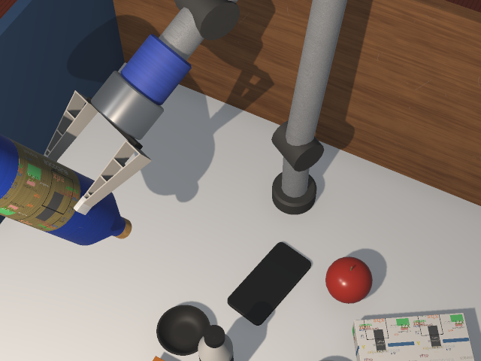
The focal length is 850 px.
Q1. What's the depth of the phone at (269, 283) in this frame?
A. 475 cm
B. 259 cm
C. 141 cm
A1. C

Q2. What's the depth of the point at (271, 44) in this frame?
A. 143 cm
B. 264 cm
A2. A

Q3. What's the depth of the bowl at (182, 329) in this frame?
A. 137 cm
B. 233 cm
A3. A

